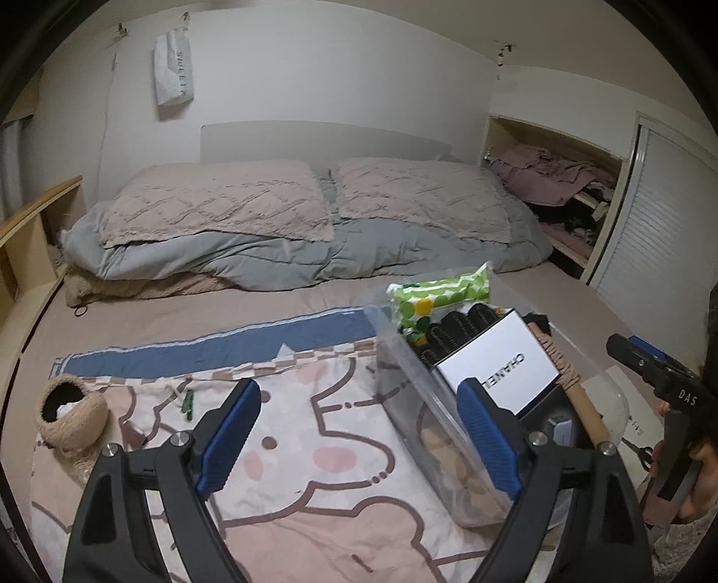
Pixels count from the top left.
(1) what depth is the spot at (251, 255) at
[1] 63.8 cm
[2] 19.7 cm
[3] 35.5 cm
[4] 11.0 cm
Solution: 1
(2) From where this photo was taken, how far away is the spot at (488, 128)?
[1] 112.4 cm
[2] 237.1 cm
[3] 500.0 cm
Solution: 1
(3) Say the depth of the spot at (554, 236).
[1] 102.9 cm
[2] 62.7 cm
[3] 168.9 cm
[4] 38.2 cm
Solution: 1
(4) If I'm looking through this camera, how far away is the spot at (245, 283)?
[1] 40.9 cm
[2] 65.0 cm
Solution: 2
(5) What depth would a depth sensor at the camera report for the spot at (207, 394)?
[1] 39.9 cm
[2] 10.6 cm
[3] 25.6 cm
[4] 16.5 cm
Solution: 1
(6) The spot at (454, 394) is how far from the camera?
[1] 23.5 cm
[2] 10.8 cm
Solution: 1
